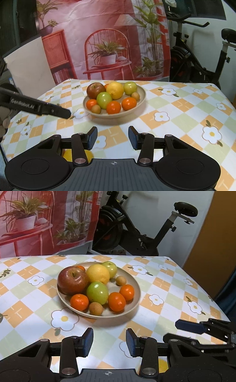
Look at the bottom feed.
pixel (x=207, y=364) → the green apple seen at (x=97, y=292) length: 232 millimeters
pixel (x=109, y=235) or the green apple seen at (x=97, y=292) in front: the green apple seen at (x=97, y=292)
d(the big red apple seen at (x=72, y=280), the yellow lemon seen at (x=97, y=274)): 59 millimeters
